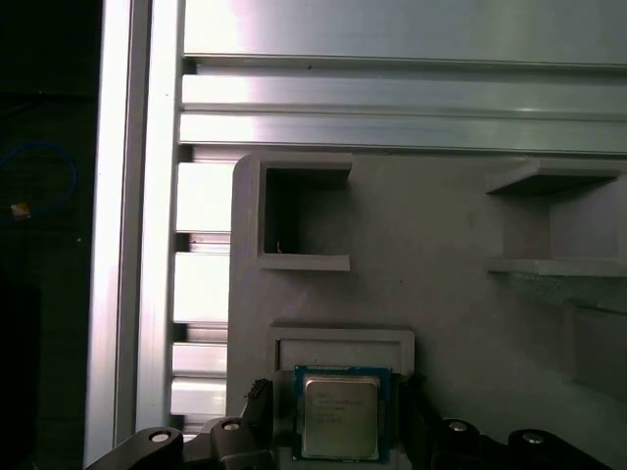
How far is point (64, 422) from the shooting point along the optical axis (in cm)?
100.8

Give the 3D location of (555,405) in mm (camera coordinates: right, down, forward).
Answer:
(102, 69, 161)

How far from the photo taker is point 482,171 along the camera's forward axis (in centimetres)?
16.5

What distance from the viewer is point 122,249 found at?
17.2cm

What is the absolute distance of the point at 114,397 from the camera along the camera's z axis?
6.69 inches

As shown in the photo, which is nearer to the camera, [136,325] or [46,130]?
[136,325]

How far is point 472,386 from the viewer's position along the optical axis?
16.2 cm

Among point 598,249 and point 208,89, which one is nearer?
point 598,249

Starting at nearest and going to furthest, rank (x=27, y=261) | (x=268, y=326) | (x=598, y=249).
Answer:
(x=598, y=249) → (x=268, y=326) → (x=27, y=261)

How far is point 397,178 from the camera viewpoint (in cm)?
16.6

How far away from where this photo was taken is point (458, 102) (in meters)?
0.174

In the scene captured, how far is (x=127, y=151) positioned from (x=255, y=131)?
0.058 m

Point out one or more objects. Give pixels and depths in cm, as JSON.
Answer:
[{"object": "cpu", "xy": [340, 420], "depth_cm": 14.8}]

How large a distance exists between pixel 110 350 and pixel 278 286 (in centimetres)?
8.1

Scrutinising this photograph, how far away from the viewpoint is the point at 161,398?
0.560ft

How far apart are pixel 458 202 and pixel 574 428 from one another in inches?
4.19

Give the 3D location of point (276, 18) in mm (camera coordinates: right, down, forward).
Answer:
(-16, -101, 175)

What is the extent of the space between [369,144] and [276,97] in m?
0.047
